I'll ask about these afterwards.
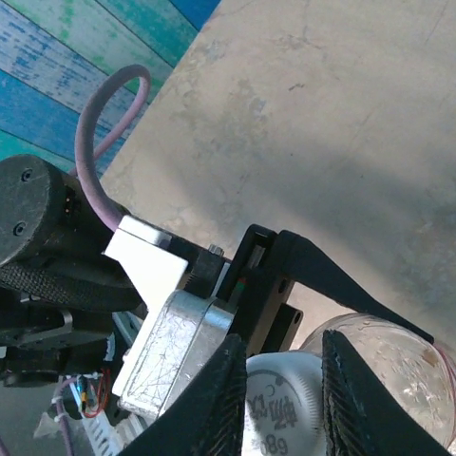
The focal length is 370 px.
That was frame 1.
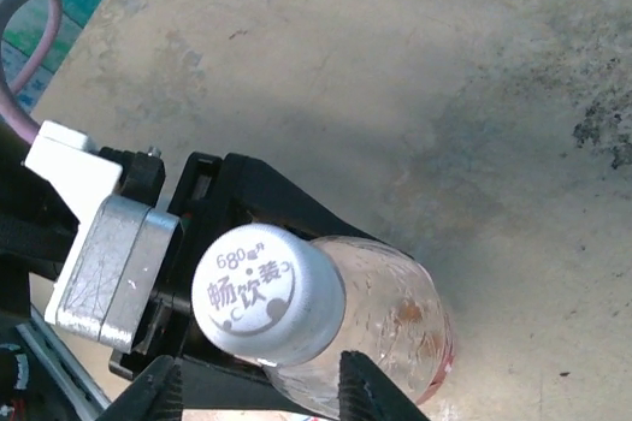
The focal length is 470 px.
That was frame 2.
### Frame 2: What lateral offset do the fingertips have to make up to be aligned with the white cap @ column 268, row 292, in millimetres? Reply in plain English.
Best guess: 2 millimeters right.

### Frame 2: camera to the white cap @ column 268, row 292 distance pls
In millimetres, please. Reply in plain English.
Somewhere near 102 millimeters.

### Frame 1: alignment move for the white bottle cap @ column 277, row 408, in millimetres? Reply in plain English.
Move 2 millimeters left and 12 millimeters down.

